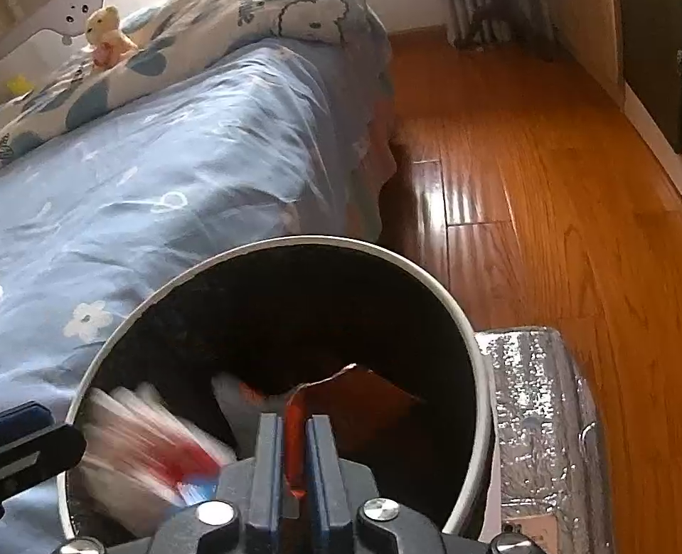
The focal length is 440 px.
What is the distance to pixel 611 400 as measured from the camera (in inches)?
26.03

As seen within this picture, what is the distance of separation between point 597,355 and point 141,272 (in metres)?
0.779

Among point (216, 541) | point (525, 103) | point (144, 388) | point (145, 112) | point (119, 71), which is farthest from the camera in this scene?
point (525, 103)

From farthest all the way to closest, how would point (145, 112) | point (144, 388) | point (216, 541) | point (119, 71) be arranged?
point (119, 71) → point (145, 112) → point (144, 388) → point (216, 541)

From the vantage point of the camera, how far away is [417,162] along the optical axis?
1.295m

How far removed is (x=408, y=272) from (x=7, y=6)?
119.40 inches

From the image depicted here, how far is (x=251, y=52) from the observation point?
0.724 m

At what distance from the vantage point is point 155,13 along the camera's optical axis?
3.515 ft

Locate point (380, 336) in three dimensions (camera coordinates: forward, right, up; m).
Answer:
(0.239, 0.022, -0.032)

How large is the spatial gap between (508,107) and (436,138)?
0.324m

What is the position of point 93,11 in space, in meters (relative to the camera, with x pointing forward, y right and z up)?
(1.299, -0.919, 1.083)

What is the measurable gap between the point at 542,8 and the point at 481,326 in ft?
5.659

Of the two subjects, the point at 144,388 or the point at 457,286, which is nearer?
the point at 144,388

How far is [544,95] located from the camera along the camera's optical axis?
1397 mm

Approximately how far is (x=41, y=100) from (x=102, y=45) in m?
0.340

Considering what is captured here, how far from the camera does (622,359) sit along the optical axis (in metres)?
0.704

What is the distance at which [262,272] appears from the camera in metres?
0.249

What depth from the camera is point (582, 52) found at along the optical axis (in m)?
1.441

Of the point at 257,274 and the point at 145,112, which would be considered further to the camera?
the point at 145,112

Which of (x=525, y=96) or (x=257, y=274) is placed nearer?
(x=257, y=274)

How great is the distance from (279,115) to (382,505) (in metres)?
0.579

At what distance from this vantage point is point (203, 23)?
0.818m

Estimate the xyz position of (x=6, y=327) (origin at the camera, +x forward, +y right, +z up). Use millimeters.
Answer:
(333, -321, -43)
